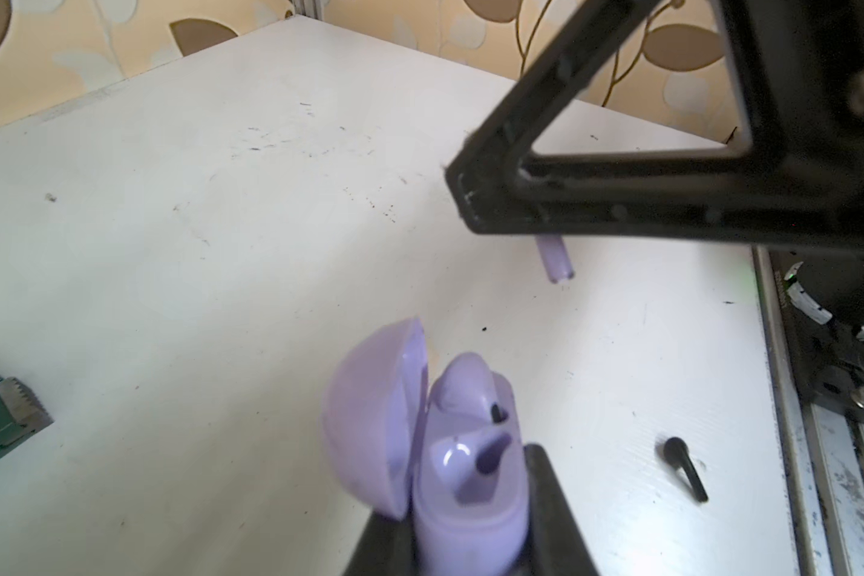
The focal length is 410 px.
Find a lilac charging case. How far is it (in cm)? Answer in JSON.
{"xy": [431, 448], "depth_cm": 7.4}
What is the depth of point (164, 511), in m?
0.196
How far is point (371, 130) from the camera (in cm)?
45.1
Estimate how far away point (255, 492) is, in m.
0.205
